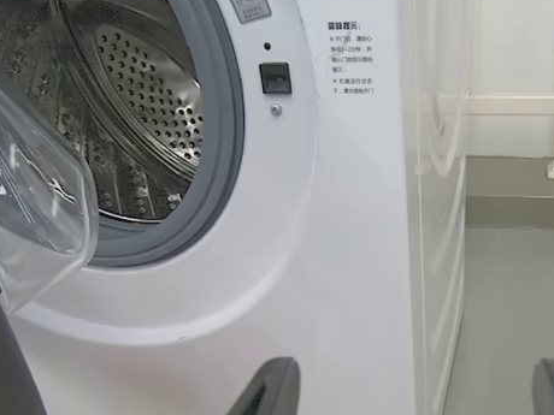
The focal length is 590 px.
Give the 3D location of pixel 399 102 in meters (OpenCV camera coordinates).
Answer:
(0.080, -0.070, 0.400)

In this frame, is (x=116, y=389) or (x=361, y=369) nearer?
(x=361, y=369)

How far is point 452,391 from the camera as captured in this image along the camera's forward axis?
73.3 cm

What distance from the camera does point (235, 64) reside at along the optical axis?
45.2 centimetres

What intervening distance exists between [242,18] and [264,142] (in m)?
0.088

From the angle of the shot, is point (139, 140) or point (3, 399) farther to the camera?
point (139, 140)

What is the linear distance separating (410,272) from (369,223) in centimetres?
5.3

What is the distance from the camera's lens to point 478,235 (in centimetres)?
111.6

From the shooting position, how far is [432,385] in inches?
23.60

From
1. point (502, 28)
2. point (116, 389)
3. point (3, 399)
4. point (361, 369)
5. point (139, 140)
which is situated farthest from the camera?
point (502, 28)

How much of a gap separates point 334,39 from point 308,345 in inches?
10.07

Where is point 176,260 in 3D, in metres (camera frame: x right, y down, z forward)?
(-0.090, 0.049, 0.553)

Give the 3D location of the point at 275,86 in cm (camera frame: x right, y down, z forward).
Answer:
(-0.2, -8.6, 44.5)

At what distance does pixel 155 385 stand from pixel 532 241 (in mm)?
777

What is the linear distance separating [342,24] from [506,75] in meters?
0.896

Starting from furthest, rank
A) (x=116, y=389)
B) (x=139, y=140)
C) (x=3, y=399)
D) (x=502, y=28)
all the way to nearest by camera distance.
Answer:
(x=502, y=28) > (x=139, y=140) > (x=116, y=389) > (x=3, y=399)

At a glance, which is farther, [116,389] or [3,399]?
[116,389]

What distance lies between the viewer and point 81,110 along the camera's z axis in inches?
32.54

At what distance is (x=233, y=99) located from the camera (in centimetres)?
46.2

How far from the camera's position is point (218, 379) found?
0.569 metres

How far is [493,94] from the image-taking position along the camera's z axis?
1166 mm

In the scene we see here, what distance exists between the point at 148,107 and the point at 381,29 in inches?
19.82

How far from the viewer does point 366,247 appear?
1.484 feet
